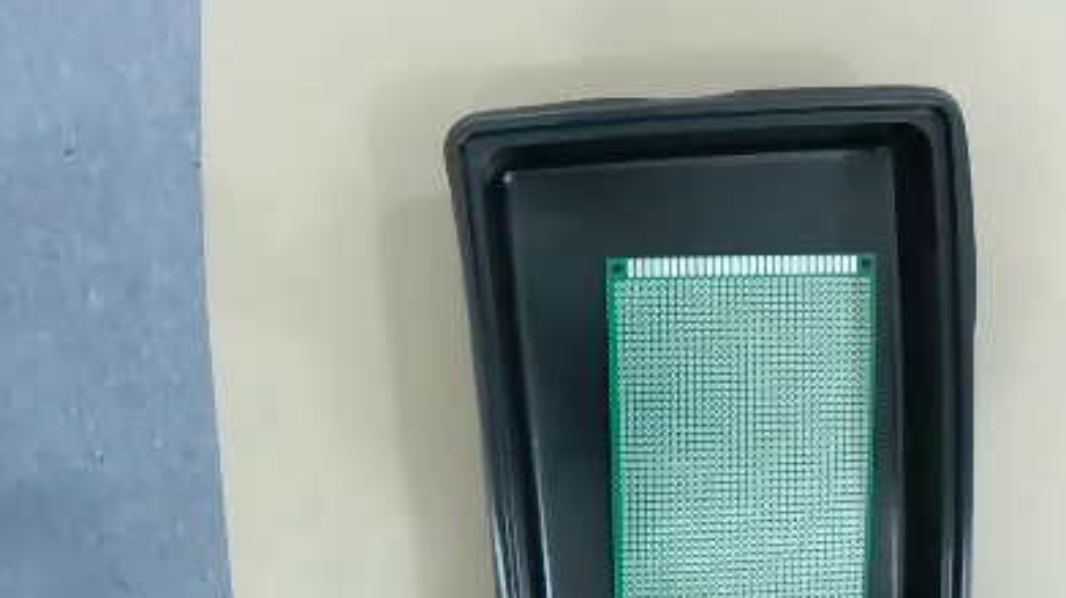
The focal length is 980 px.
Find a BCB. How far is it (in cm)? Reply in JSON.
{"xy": [741, 449], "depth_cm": 28.5}
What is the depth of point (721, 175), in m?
0.266
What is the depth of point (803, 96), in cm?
23.6
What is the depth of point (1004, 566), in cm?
29.2
